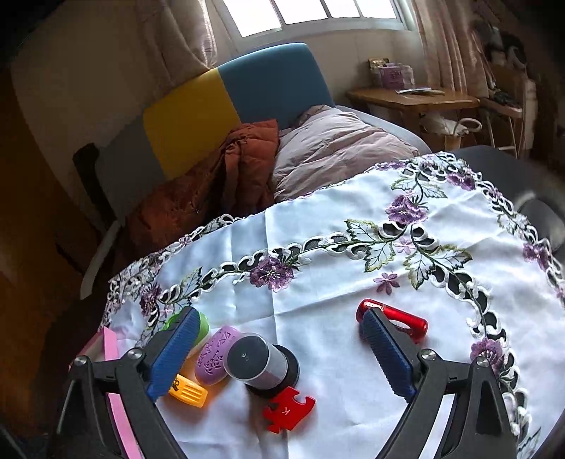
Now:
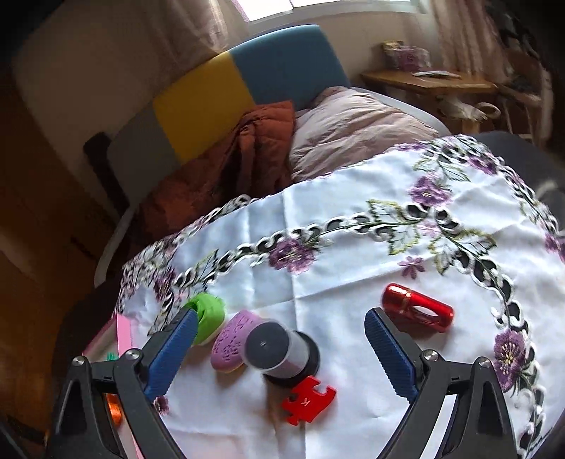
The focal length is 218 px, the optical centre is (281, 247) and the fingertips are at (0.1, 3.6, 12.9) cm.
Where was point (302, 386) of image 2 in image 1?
[283, 396]
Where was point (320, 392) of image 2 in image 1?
[300, 401]
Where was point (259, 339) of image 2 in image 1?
[240, 351]
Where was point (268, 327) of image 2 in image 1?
[249, 340]
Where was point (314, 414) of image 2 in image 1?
[294, 422]
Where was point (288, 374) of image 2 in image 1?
[269, 385]
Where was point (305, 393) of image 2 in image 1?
[285, 403]
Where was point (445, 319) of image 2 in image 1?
[419, 331]
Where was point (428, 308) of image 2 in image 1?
[401, 322]
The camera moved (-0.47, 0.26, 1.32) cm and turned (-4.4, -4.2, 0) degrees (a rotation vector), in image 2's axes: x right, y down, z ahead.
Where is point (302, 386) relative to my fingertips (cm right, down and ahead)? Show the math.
In image 1: (283, 396)
Lens distortion: too large to triangulate
Estimated depth ≈ 15.4 cm
Right of the camera ≈ 1.8 cm
Down from the camera ≈ 11.7 cm
Offset = (right, down, depth) − fingertips = (1.8, 11.7, 15.4) − (0.1, 3.6, 12.9) = (1.7, 8.1, 2.5) cm
Between the fingers? no
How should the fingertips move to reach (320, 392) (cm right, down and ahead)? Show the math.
In image 1: (300, 401)
Lens distortion: too large to triangulate
Estimated depth ≈ 15.5 cm
Right of the camera ≈ 3.4 cm
Down from the camera ≈ 12.5 cm
Offset = (right, down, depth) − fingertips = (3.4, 12.5, 15.5) − (0.1, 3.6, 12.9) = (3.3, 8.9, 2.6) cm
Between the fingers? no
